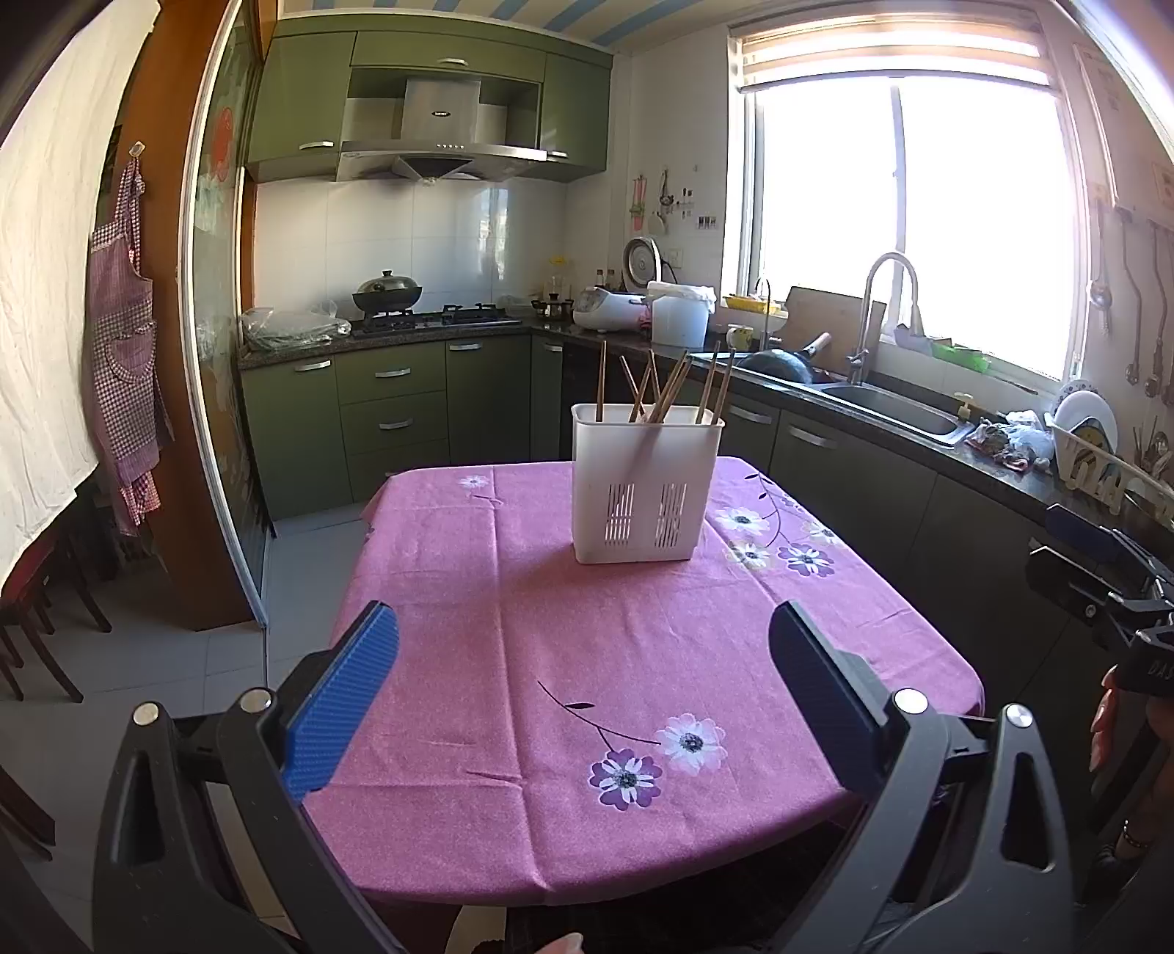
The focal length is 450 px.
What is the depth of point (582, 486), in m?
0.433
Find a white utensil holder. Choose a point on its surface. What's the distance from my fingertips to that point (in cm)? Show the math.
Where the fingertips would meet: at (581, 599), depth ~ 13.1 cm
White utensil holder: at (642, 478), depth ~ 43.3 cm
Forward = object depth - fingertip depth = 43.3 - 13.1 = 30.2 cm
Right of the fingertips ~ 5.8 cm
Down from the fingertips ~ -3.7 cm
Straight-line distance = sqrt(forward**2 + right**2 + down**2) = sqrt(30.2**2 + 5.8**2 + (-3.7)**2) = 31.0 cm
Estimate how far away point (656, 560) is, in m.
0.482
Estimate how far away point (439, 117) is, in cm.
149.4
